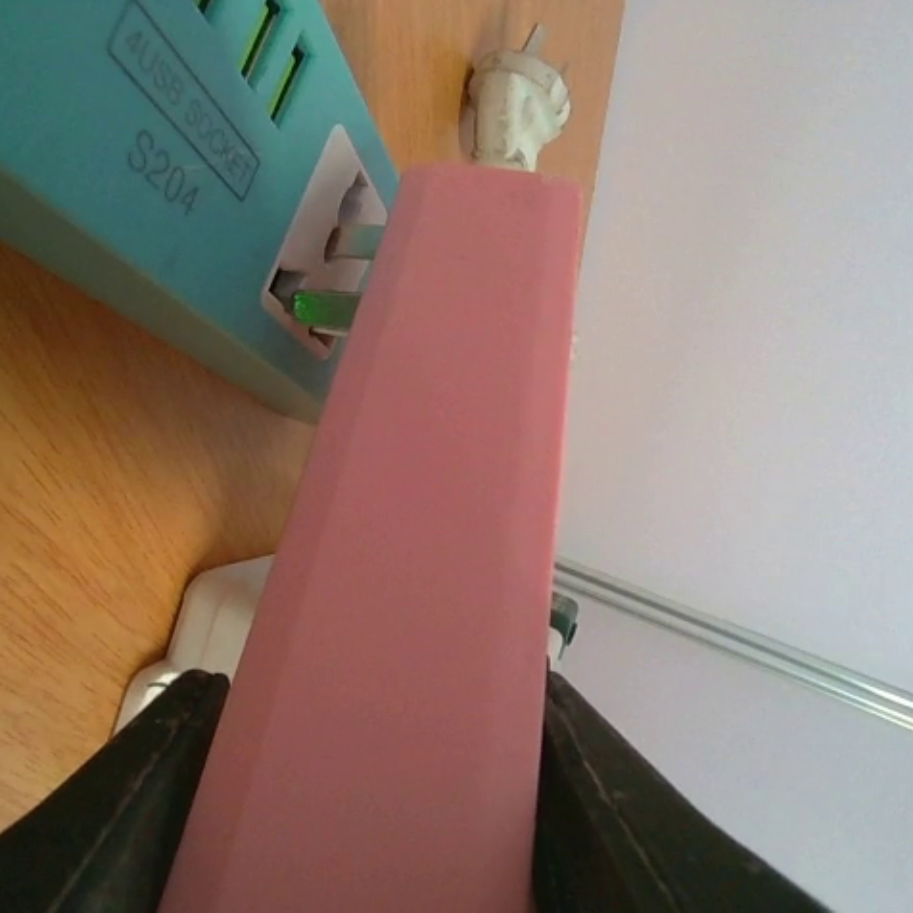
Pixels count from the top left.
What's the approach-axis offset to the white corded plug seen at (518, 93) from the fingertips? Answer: The remaining forward travel before the fingers are even with the white corded plug seen at (518, 93) is 19.5 centimetres.
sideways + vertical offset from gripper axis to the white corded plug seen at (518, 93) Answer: For the TCP to aim directly at the white corded plug seen at (518, 93), the required in-plane correction is 4.6 centimetres right and 7.0 centimetres up.
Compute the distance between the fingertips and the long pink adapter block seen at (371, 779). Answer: Straight-line range from the fingertips to the long pink adapter block seen at (371, 779): 2.7 centimetres.
